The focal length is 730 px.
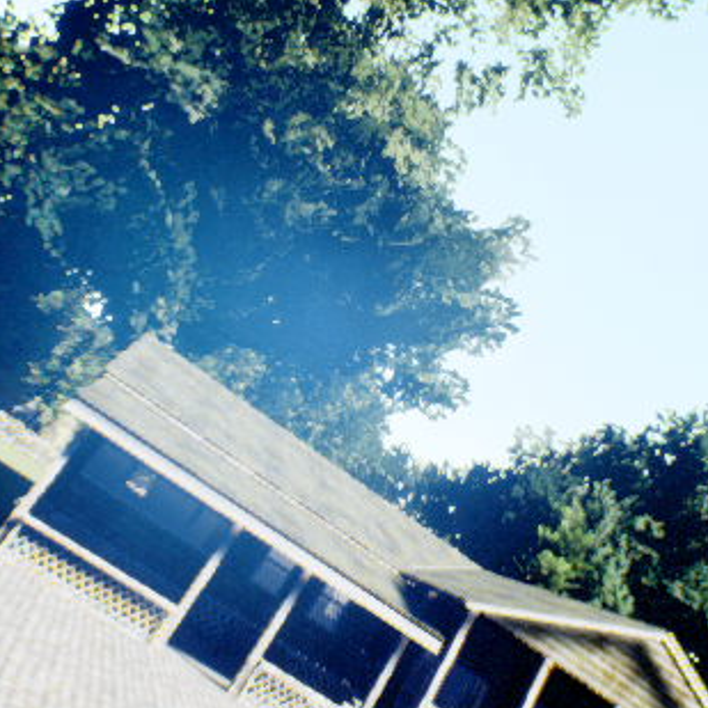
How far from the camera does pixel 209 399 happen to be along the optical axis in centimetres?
2407

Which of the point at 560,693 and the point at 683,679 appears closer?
the point at 683,679

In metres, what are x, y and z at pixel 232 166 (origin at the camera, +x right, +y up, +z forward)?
(-7.78, 12.32, 48.01)

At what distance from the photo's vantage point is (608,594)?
1858 inches

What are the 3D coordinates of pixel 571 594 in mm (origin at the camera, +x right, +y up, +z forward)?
(14732, -16073, 48947)

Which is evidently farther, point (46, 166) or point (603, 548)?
point (603, 548)

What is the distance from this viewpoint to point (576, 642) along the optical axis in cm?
1896

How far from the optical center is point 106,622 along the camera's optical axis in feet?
52.6

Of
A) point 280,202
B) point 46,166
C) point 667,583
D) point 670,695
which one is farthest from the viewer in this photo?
point 667,583

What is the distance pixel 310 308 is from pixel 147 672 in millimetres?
37240

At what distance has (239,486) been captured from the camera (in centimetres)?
1837

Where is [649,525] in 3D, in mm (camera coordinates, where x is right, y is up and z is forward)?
(21904, -12601, 53195)

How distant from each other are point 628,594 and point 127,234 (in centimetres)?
4366

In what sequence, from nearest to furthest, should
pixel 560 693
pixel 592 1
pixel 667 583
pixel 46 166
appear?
1. pixel 592 1
2. pixel 560 693
3. pixel 46 166
4. pixel 667 583

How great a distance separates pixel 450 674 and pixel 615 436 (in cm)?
4389

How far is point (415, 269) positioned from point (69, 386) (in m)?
23.4

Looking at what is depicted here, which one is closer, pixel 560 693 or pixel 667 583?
pixel 560 693

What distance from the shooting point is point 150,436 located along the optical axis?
1681 centimetres

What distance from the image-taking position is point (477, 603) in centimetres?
1759

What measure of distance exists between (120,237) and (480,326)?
24079mm

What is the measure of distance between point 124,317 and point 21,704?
4977cm

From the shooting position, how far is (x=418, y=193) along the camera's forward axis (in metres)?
49.3

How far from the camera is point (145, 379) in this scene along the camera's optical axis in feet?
70.0
